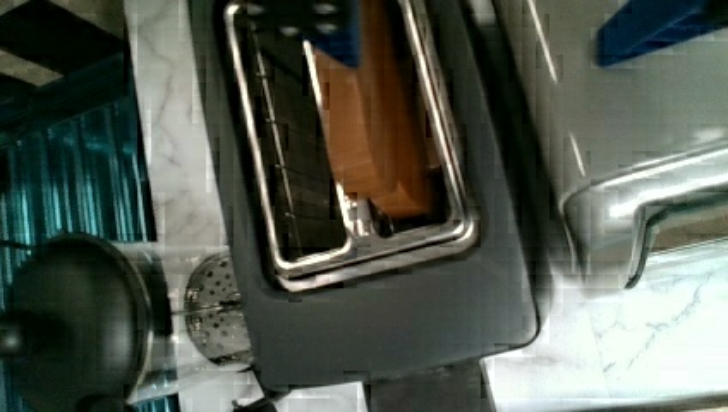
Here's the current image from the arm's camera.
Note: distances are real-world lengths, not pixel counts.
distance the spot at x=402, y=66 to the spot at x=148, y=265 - 6.5 inches.
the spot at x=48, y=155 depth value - 22.1 inches.
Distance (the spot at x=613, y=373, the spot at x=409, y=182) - 9.5 inches.
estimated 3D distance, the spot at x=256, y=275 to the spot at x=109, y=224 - 13.5 inches.
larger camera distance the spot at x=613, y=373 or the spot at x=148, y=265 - The spot at x=613, y=373.
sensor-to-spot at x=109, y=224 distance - 20.6 inches.
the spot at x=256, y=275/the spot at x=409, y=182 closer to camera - The spot at x=409, y=182.
